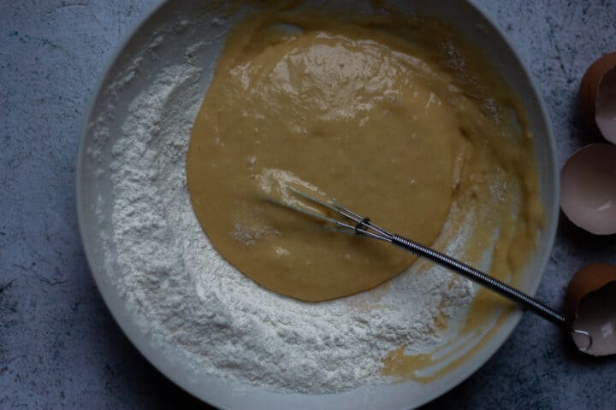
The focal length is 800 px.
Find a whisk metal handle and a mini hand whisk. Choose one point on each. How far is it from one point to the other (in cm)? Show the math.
Whisk metal handle: at (482, 279), depth ≈ 37.5 cm
Mini hand whisk: at (380, 233), depth ≈ 40.9 cm
Difference in the image plane ≈ 4.9 cm
Depth difference = 40.9 − 37.5 = 3.4 cm
Distance = √(difference in the image plane² + depth difference²) = √(4.9² + 3.4²) = 6.0 cm
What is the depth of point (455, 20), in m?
0.392
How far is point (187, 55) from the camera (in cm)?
39.9
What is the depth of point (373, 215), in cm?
41.3
